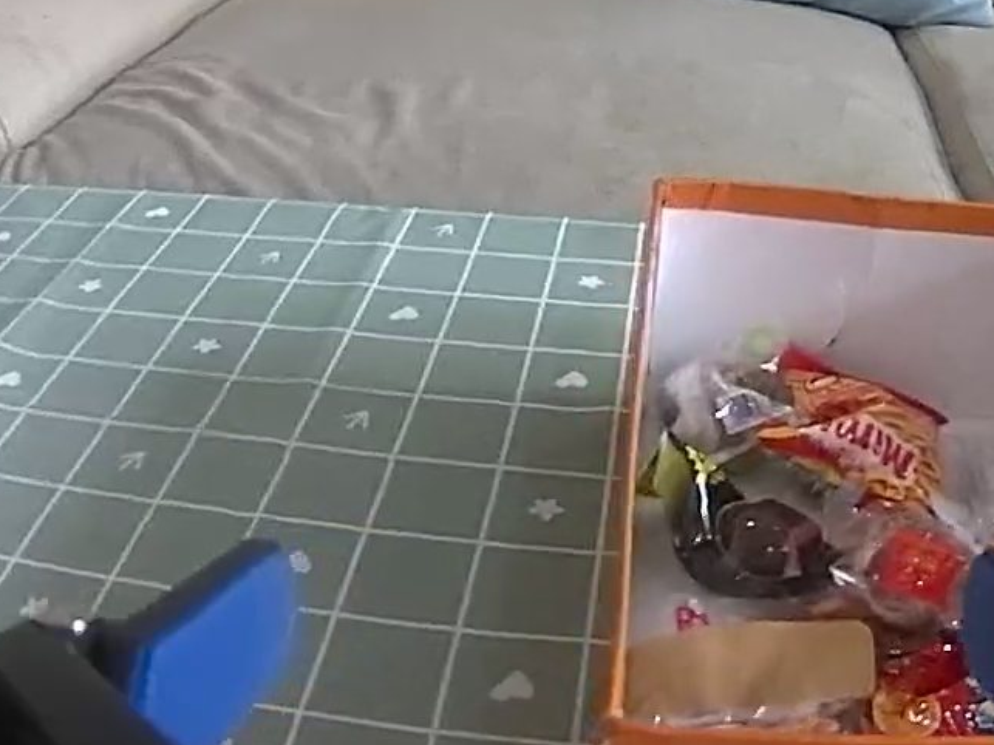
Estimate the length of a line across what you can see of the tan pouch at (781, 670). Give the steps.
Real size ≈ 8.4 cm
Edge pixels: (624, 676), (875, 668)
Size in pixels = sqrt((875 - 624)^2 + (676 - 668)^2) = 251 px
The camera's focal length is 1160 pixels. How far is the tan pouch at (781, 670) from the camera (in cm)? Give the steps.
Depth = focal length * real size / size in pixels = 1160 * 8.4 / 251 = 38.8 cm
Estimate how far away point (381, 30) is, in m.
1.01
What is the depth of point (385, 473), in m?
0.49
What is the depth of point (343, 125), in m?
0.82
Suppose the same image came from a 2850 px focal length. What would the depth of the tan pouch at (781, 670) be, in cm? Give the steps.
Depth = focal length * real size / size in pixels = 2850 * 8.4 / 251 = 95.4 cm
